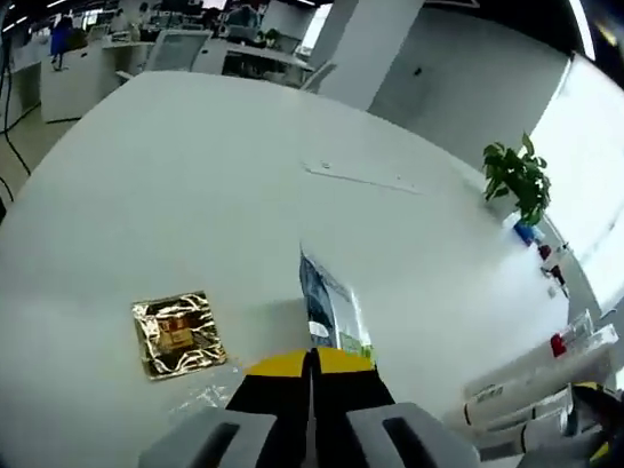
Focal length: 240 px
Given the gold foil sachet at <176, 334> and the white counter at <194, 181>, the farther one from the lens is the white counter.
From the lens, point <183, 346> is about 0.143 m away.
Of point <215, 290> and point <238, 350>, the one with the larger depth is point <215, 290>.
The camera sees point <167, 294> at a depth of 0.165 m.
Judging by eye, point <367, 169> is 0.470 m from the camera.
In this image, the depth of point <432, 77> is roughly 2.355 m.
In camera coordinates, point <434, 62> has a depth of 2.259 m.
